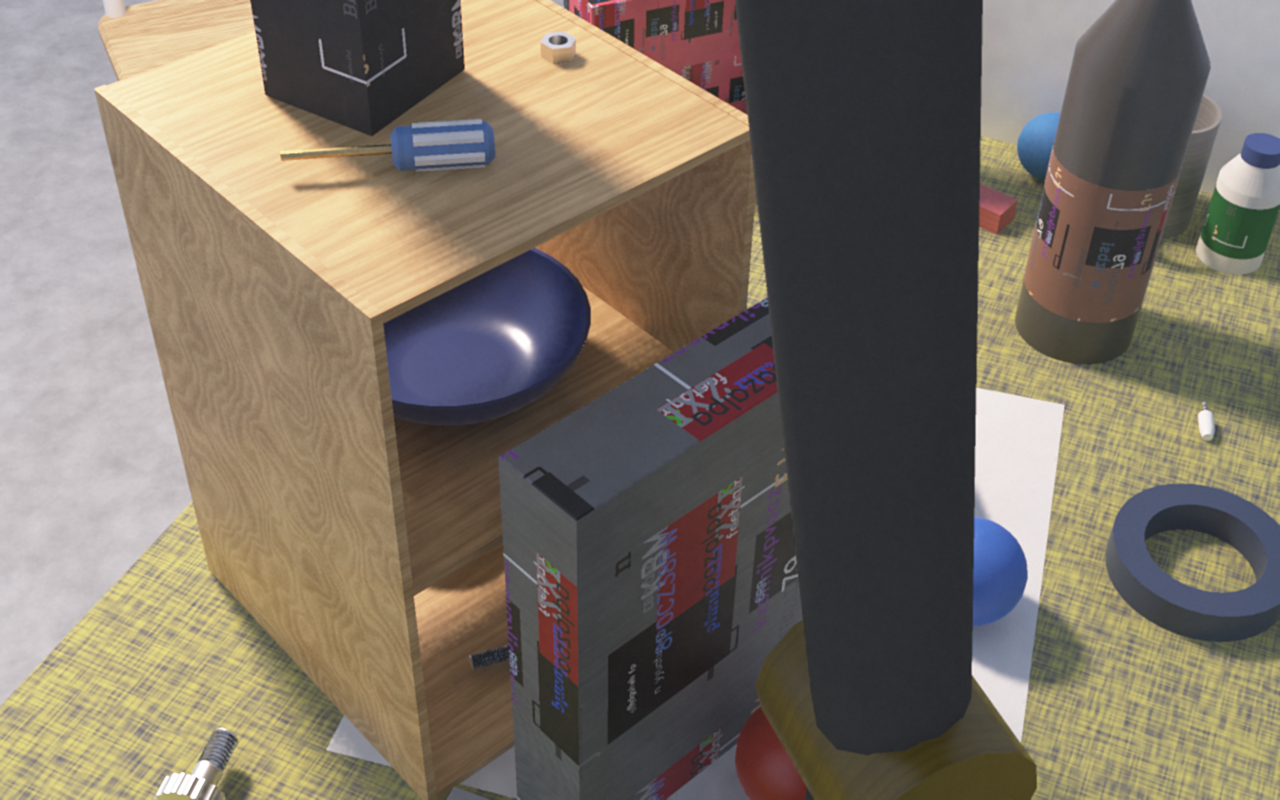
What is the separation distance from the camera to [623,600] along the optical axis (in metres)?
0.754

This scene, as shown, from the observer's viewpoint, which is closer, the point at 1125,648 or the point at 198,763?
the point at 198,763

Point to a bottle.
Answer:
(1243, 208)

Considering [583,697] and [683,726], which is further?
[683,726]

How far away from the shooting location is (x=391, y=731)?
890 millimetres

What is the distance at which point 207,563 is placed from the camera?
1.023 metres

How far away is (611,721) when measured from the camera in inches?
31.85

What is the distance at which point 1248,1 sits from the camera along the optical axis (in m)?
1.250

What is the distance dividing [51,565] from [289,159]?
1552 mm

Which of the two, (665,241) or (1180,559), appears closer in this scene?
(665,241)

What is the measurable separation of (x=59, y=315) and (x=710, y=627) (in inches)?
76.10

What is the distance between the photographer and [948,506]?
0.564 m

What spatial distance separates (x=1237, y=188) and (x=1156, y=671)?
0.438 meters

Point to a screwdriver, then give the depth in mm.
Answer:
(423, 146), 731 mm

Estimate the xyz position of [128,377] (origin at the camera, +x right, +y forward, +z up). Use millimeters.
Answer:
(-762, 2399, 34)

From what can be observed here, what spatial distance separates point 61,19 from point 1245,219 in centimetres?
259.7

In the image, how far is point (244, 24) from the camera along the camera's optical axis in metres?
2.267

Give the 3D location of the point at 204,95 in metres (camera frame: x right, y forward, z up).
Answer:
(-0.214, 0.791, 0.149)

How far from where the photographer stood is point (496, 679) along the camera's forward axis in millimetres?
959
